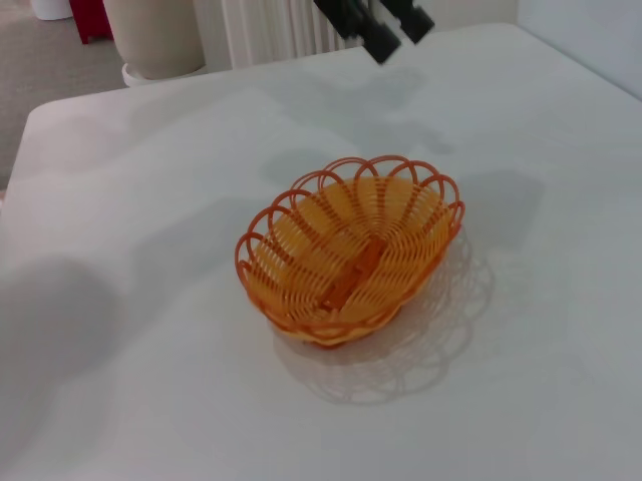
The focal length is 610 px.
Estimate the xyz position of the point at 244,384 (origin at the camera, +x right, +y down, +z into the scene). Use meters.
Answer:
(-0.047, 0.081, 0.344)

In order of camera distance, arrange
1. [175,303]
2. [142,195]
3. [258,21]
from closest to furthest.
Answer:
[175,303] → [142,195] → [258,21]

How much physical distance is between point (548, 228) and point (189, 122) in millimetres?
369

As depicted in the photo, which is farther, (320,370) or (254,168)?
(254,168)

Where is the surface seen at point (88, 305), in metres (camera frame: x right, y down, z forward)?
(-0.160, 0.042, 0.410)

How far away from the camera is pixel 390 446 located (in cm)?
30.4

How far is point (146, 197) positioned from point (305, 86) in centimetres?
24.1

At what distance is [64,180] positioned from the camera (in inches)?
21.54

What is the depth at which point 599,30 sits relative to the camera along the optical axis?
609 millimetres

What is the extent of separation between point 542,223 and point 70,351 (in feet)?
1.070

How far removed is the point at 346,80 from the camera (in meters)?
0.669

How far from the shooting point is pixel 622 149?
50.4 cm

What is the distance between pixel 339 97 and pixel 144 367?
37.4 cm

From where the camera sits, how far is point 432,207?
0.412 m

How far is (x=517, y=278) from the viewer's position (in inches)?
15.43

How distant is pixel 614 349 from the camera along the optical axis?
33.9cm

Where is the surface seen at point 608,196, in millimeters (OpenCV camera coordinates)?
(208, -33, 454)

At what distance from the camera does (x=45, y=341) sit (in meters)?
0.386

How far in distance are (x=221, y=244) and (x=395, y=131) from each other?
210 mm

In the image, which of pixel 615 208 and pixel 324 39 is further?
pixel 324 39

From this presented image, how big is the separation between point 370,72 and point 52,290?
414 millimetres

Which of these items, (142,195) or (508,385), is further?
(142,195)

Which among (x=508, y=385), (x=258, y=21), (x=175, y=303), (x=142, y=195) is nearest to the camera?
(x=508, y=385)
